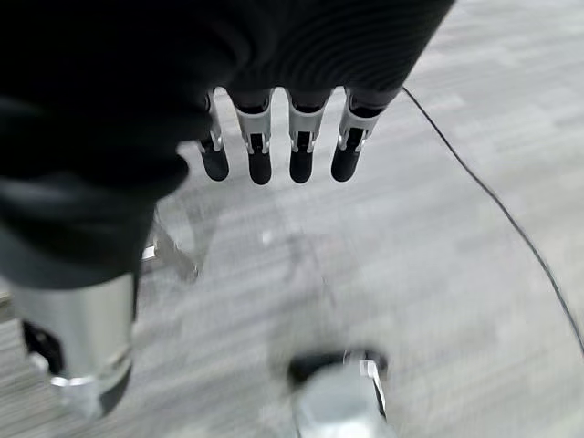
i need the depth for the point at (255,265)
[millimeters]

approximately 624 mm

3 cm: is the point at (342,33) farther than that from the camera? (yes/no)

yes

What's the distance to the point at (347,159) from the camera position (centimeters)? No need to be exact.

approximately 17 cm

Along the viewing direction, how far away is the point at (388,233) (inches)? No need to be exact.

approximately 26 in

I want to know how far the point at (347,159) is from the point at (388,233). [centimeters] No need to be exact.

approximately 53 cm

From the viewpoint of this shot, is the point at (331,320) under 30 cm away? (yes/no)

no

